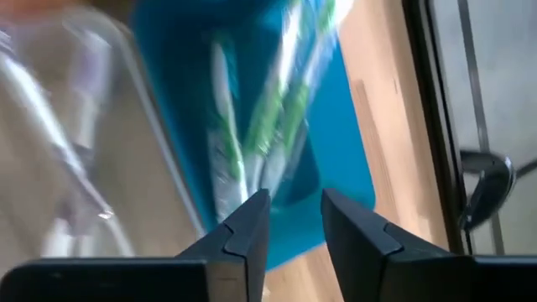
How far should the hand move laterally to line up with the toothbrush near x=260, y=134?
left by 2.0 centimetres

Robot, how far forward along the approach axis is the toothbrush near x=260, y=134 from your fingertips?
roughly 9.4 centimetres

